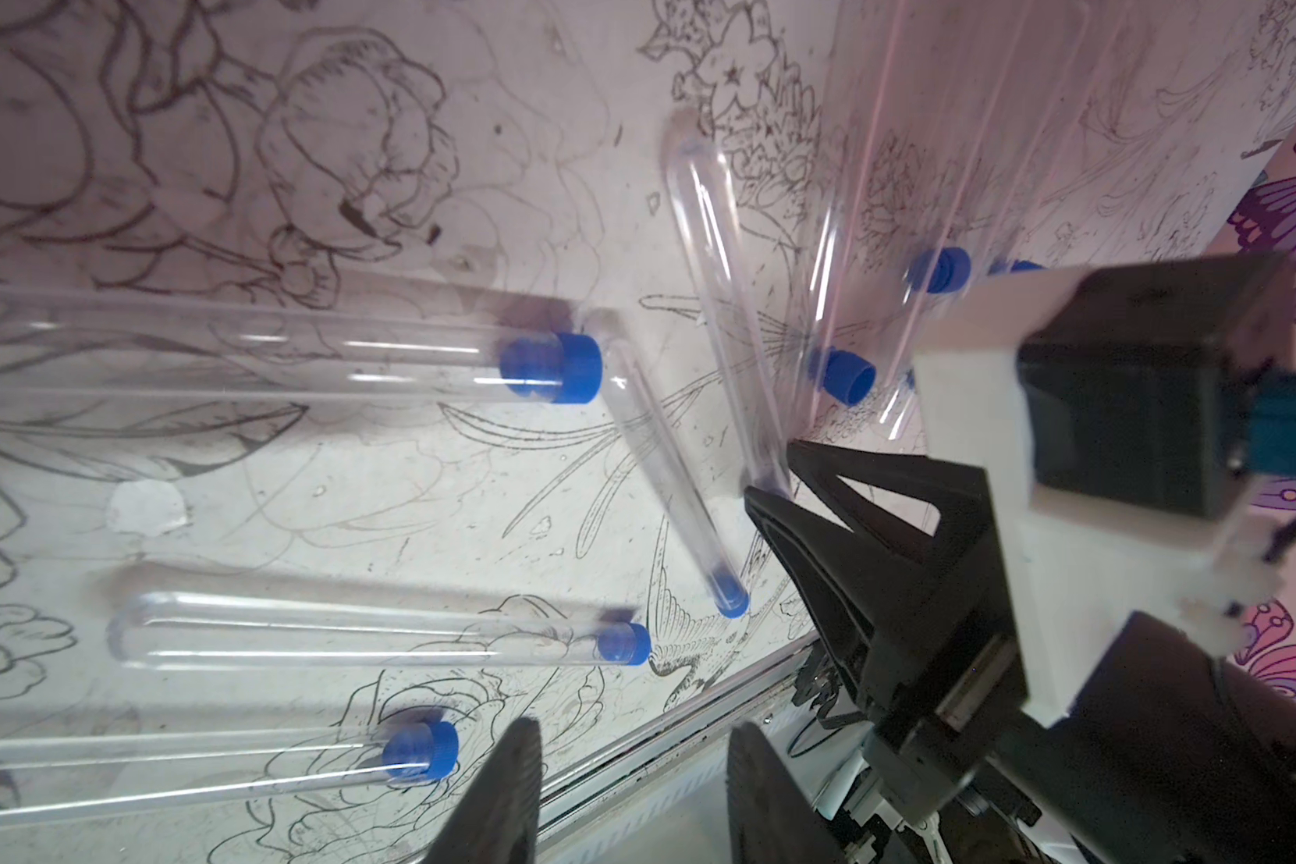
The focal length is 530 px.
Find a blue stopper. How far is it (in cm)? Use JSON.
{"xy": [422, 747], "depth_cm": 16.3}
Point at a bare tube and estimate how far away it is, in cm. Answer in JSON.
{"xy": [172, 630], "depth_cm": 11.0}
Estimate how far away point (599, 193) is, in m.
0.114
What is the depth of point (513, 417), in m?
0.131
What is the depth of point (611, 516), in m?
0.175
